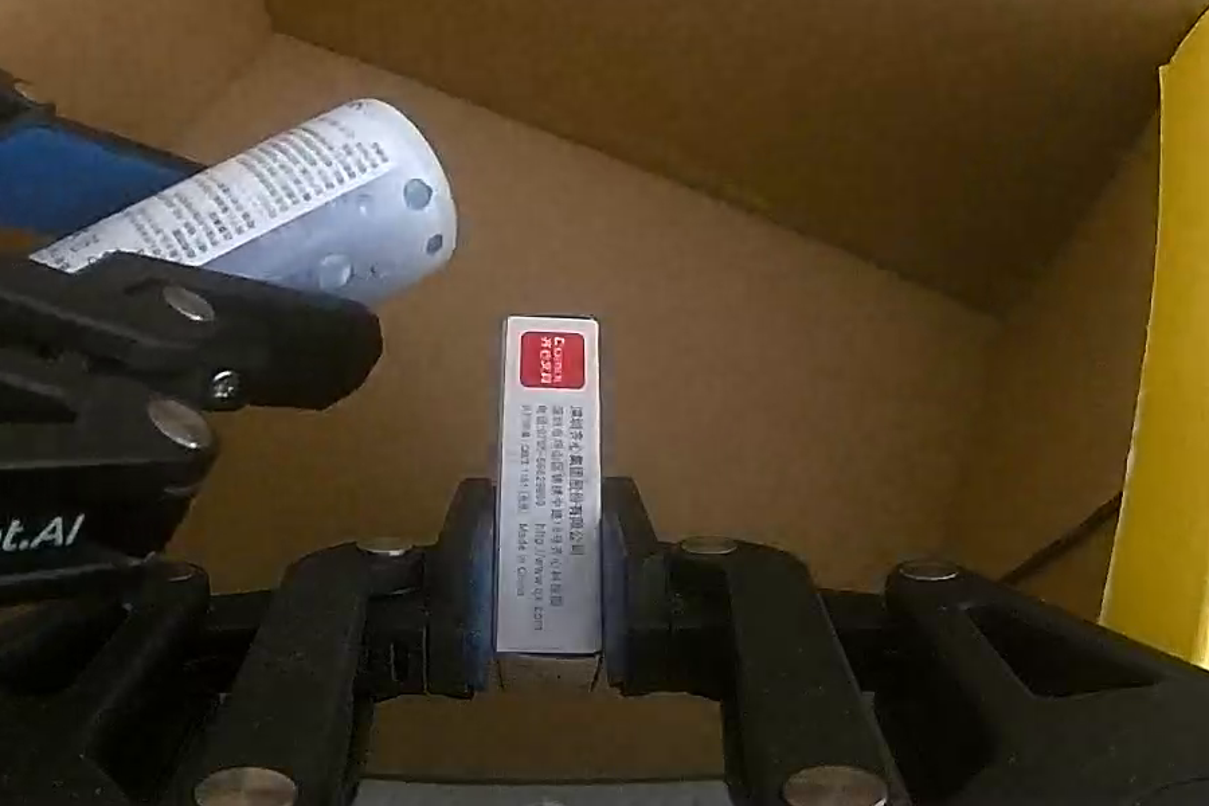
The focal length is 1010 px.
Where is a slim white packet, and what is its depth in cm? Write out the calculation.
Position in the image: (550, 484)
Endpoints: (496, 486), (602, 486)
Span in the image = 602 - 496 = 106 px
Physical span ~ 1.4 cm
Distance = focal length * physical span / span in the image = 1010 * 1.4 / 106 = 13.3 cm
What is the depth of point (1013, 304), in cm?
24.0
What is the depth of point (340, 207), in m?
0.15
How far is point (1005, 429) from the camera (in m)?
0.21
